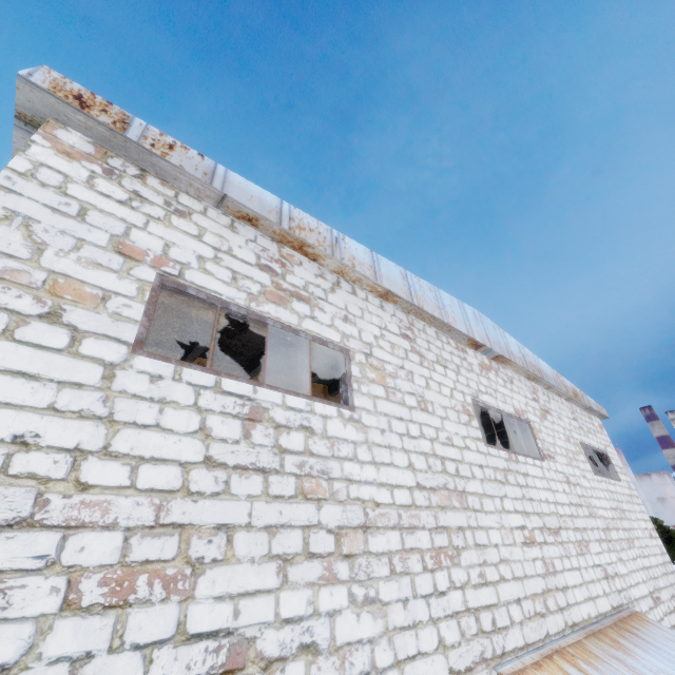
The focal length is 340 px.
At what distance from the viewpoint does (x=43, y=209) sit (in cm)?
329

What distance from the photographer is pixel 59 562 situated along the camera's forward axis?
2279mm

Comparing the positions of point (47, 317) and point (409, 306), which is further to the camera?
point (409, 306)

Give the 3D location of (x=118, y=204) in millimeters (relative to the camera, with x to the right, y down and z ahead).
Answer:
(-2506, -1528, 3865)

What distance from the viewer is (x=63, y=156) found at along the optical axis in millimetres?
3691

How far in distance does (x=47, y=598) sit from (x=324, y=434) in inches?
108

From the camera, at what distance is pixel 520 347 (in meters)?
10.5

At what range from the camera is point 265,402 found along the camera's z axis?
3914 millimetres

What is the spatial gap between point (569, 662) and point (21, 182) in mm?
9044

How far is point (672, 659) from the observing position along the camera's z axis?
585 cm

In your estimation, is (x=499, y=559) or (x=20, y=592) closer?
(x=20, y=592)

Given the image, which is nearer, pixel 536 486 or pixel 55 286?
pixel 55 286

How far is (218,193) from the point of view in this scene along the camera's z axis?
4699 millimetres

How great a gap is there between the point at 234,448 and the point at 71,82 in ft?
14.8

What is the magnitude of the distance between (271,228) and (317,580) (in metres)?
4.59

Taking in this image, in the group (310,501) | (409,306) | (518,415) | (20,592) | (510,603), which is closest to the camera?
(20,592)

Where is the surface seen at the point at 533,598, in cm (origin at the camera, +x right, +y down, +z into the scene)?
(319, 425, 550)

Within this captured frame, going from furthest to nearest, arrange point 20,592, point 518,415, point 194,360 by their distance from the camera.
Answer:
point 518,415 → point 194,360 → point 20,592

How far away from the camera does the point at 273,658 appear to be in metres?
2.82

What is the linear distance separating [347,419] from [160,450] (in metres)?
2.38

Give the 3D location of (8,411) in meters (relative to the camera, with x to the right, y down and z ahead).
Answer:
(-2.40, 0.54, 2.46)

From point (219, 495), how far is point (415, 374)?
4.14m

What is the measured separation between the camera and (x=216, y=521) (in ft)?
9.89
